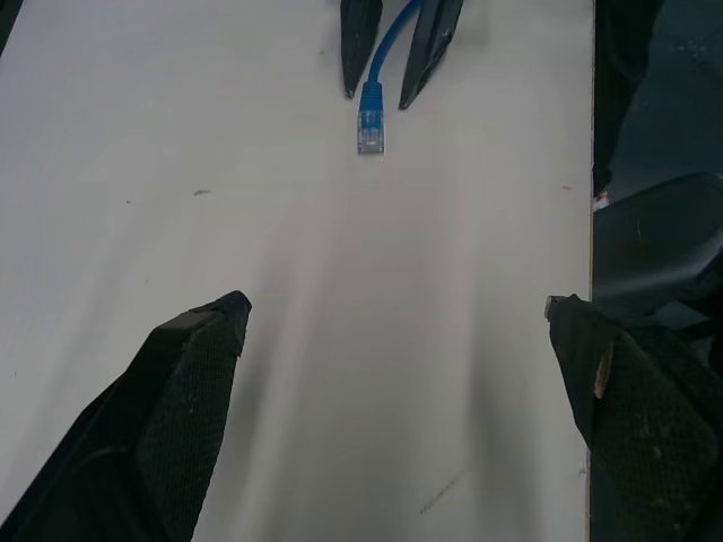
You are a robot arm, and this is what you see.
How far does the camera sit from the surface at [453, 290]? 170mm
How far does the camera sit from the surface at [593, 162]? 196mm
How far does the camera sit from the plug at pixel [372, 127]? 200mm
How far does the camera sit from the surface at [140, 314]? 172mm
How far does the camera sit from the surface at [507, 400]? 151mm
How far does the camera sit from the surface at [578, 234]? 179mm
